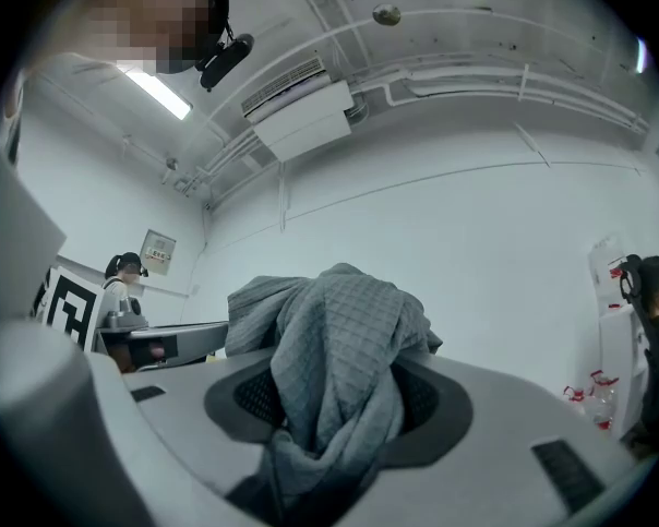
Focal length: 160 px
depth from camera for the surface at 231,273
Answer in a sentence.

The range from the camera to the surface at 231,273 is 179.6 cm.

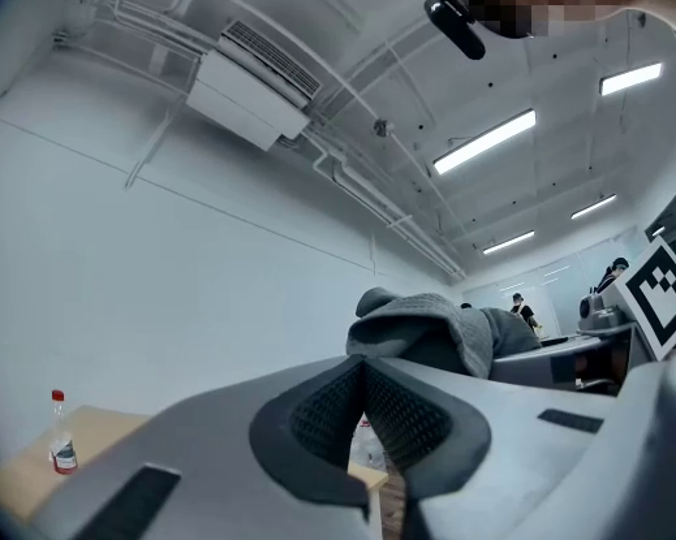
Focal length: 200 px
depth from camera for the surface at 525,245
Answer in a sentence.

The range from the camera to the surface at 525,245 is 385.8 cm.

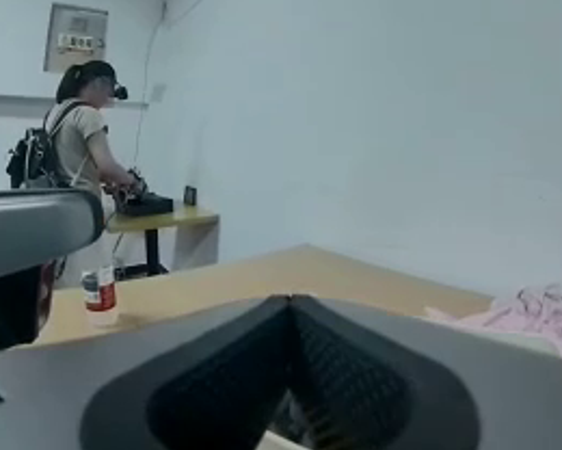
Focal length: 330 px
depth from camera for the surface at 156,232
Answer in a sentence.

The range from the camera to the surface at 156,232 is 190.6 cm.

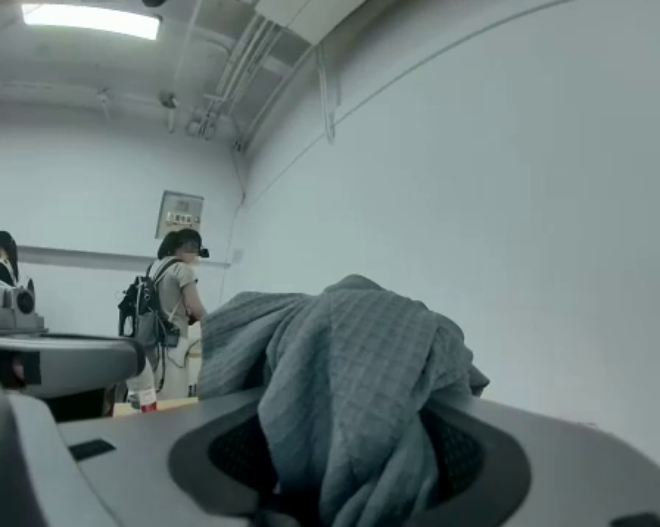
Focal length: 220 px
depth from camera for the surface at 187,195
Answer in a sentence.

The range from the camera to the surface at 187,195 is 226.4 cm.

